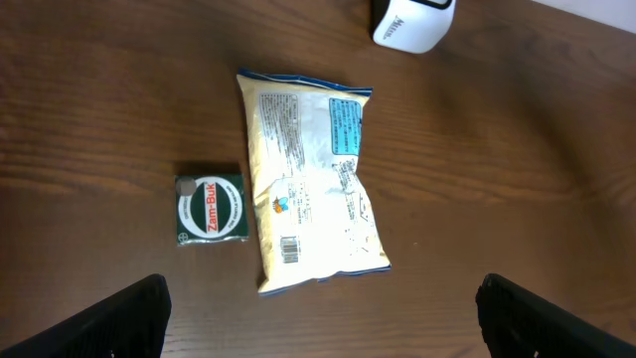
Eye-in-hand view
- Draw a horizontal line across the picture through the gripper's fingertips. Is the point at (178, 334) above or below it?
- Below
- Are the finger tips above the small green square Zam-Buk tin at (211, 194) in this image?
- No
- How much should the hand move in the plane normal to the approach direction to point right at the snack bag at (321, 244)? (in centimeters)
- Right by 0.1 cm, down by 11.7 cm
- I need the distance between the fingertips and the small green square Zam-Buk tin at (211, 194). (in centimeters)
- 22.4 cm
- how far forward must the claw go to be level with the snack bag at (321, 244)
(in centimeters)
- 17.7 cm
